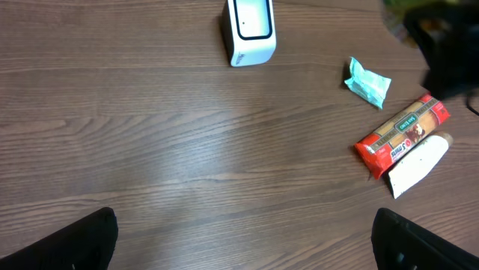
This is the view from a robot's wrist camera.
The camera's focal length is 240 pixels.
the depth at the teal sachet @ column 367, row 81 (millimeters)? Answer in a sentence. From the viewpoint of this photo, the teal sachet @ column 367, row 81 is 569 millimeters away.
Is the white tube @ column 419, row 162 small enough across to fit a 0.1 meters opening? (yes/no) yes
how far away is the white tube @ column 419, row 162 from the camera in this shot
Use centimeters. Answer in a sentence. Relative to the camera, the white tube @ column 419, row 162 sits at a depth of 56.0 centimeters.
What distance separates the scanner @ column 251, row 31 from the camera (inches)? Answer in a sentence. Measured from the camera, the scanner @ column 251, row 31 is 17.7 inches away.
